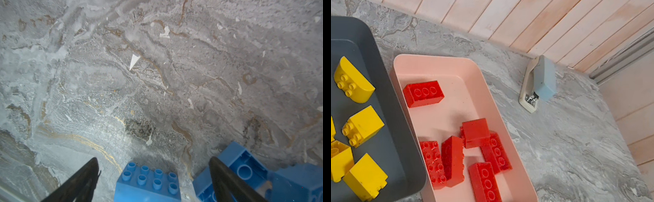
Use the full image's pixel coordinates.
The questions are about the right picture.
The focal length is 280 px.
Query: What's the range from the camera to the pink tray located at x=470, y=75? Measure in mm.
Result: ~552 millimeters
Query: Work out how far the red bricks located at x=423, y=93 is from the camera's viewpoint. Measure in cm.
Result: ~44.2 centimeters
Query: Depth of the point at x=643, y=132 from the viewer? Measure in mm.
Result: ~921 millimeters
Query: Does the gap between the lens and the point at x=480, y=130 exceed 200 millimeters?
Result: yes
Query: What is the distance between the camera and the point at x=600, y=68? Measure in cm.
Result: ~99.9 centimeters
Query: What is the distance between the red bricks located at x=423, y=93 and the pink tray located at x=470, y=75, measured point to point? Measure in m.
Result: ~0.132 meters
